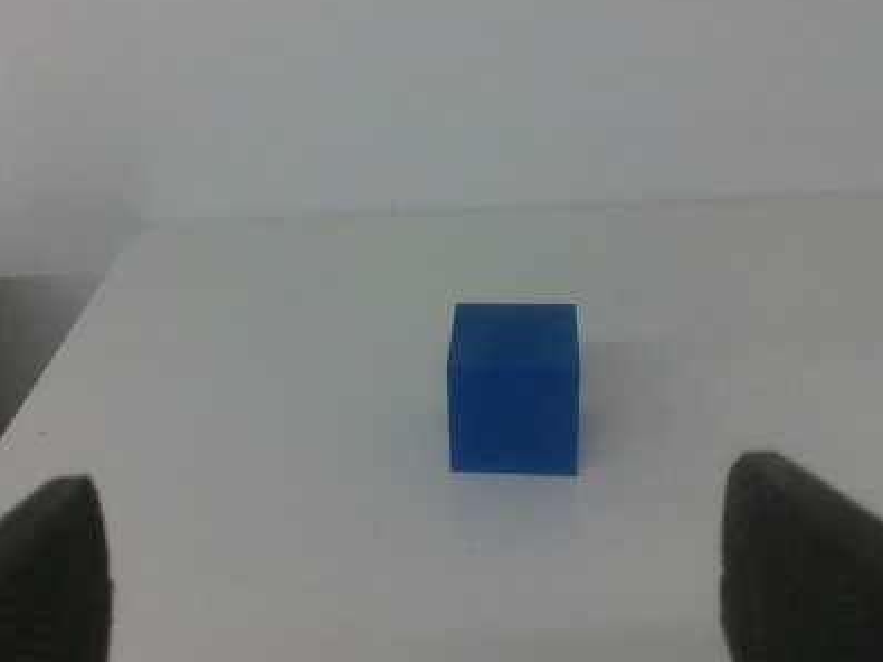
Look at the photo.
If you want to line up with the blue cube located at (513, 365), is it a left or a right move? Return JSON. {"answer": "right"}
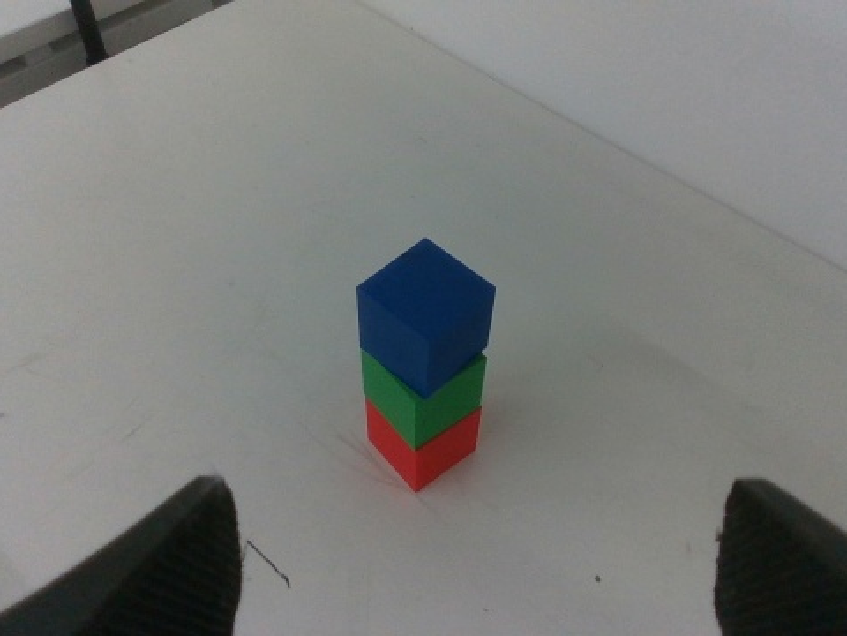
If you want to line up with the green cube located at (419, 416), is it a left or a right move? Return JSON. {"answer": "left"}
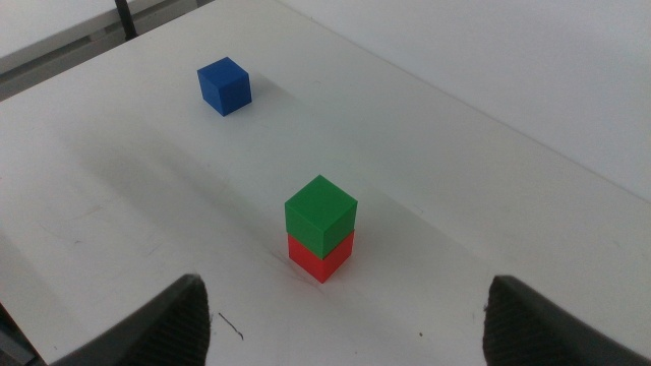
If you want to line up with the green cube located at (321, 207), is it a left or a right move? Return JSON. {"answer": "left"}
